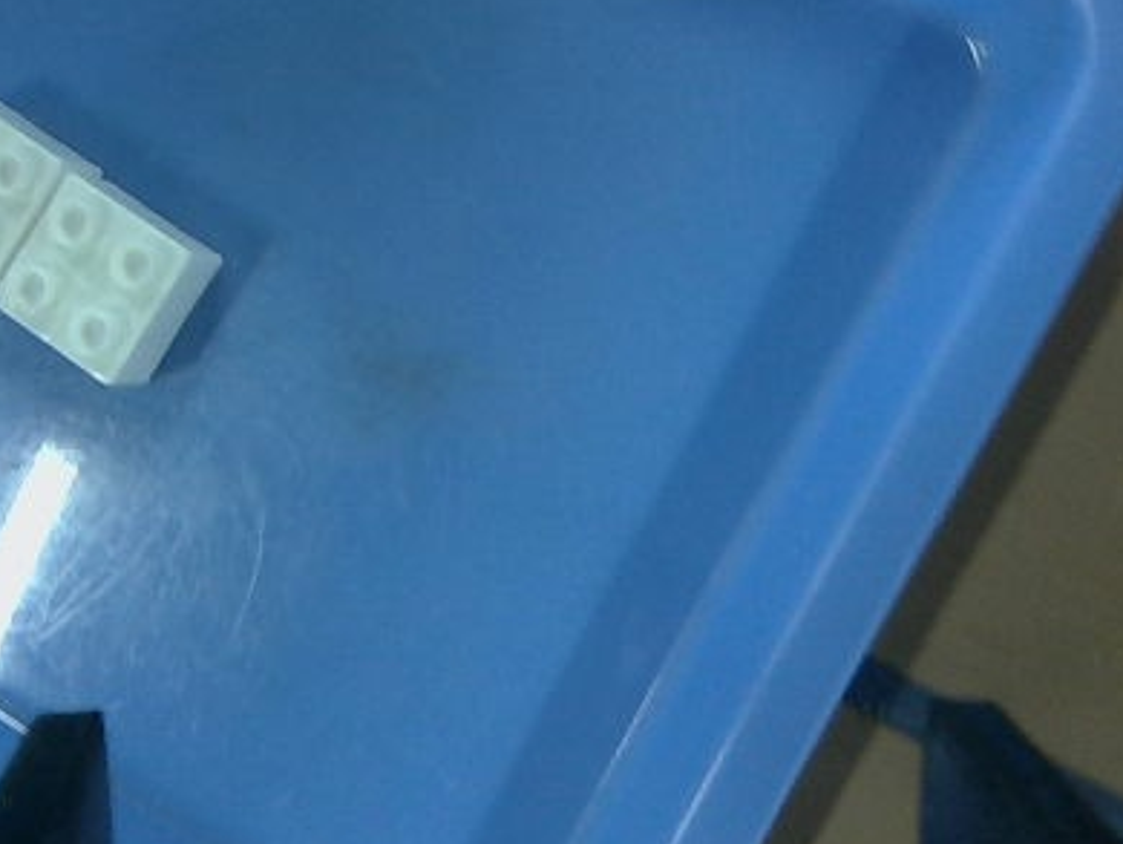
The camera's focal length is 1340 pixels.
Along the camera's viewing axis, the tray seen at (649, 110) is 10.6 in out.
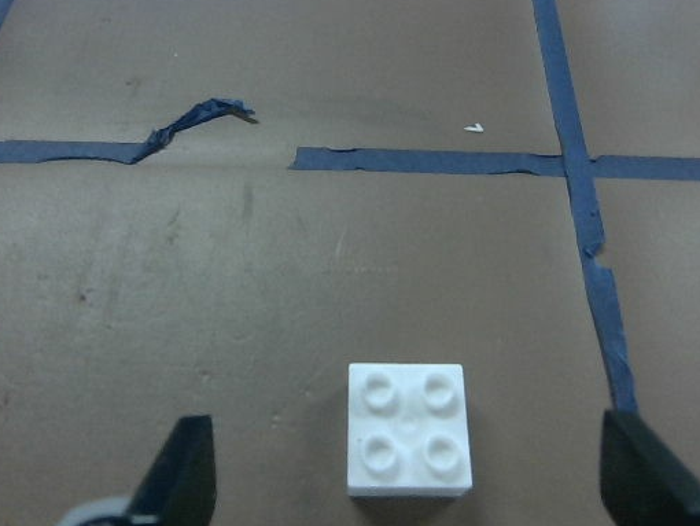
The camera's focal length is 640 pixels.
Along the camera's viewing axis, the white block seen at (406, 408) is 6.7 in out.
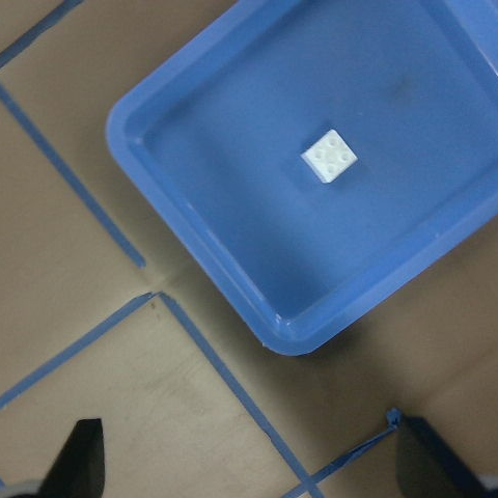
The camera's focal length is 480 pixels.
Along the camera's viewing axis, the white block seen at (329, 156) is 16.2 in out.
